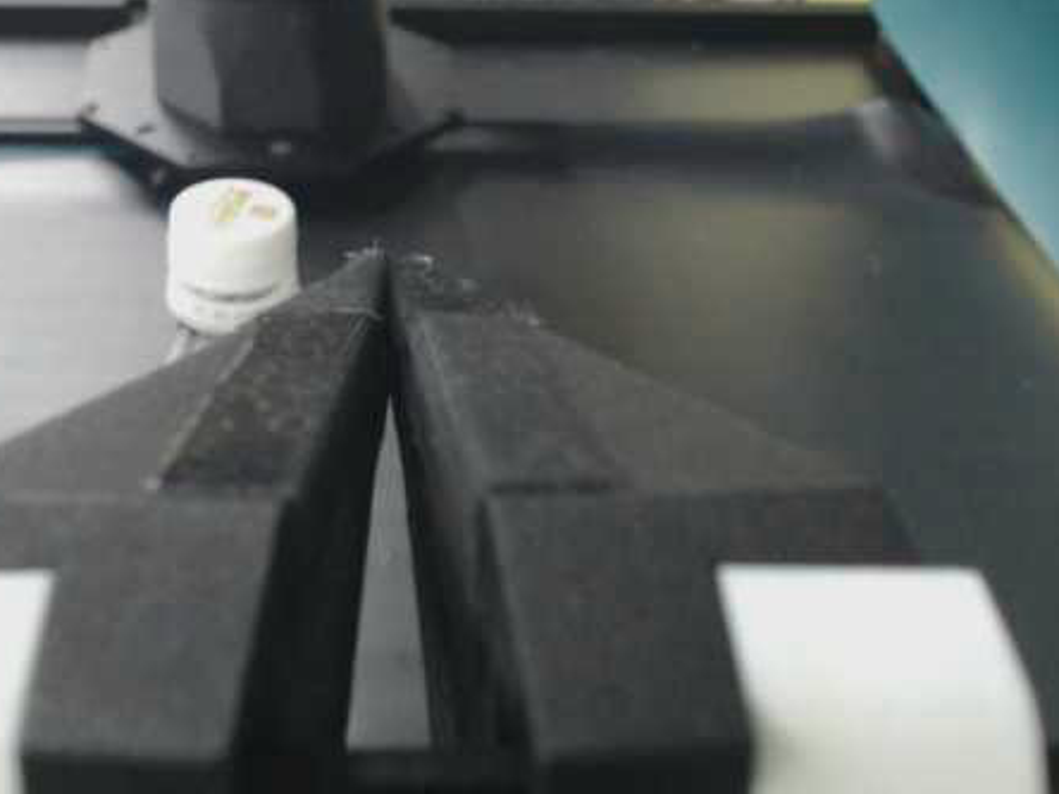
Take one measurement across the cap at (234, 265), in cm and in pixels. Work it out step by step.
Actual size ≈ 3.3 cm
Edges: (166, 268), (297, 263)
Size in pixels = √((297 − 166)² + (268 − 263)²) = 131 px
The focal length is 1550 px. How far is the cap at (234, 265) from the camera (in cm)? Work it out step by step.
Distance from the camera = focal length × actual size / size in pixels = 1550 × 3.3 / 131 = 39.0 cm
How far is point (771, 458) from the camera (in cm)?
9.3
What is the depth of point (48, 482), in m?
0.09
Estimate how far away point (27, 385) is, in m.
0.60
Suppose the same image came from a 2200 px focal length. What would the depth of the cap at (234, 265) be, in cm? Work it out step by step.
Distance from the camera = focal length × actual size / size in pixels = 2200 × 3.3 / 131 = 55.4 cm
